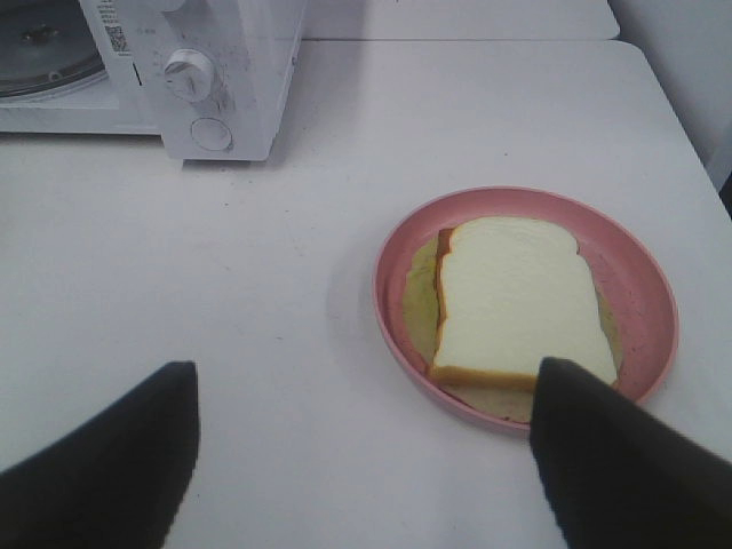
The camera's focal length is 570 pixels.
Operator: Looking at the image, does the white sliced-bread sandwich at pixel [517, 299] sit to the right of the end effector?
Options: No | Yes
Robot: Yes
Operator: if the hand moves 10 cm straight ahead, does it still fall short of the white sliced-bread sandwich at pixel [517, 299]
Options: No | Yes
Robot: Yes
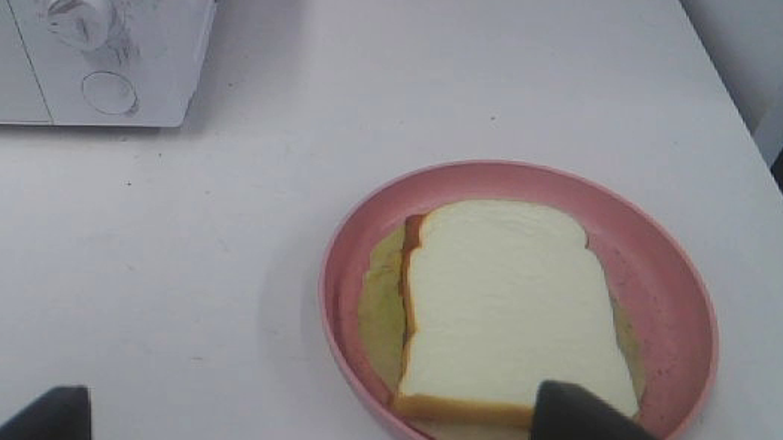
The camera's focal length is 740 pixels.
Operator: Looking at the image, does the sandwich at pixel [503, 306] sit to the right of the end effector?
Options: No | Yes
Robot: Yes
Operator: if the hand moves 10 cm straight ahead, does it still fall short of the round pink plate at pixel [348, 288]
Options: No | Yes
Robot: Yes
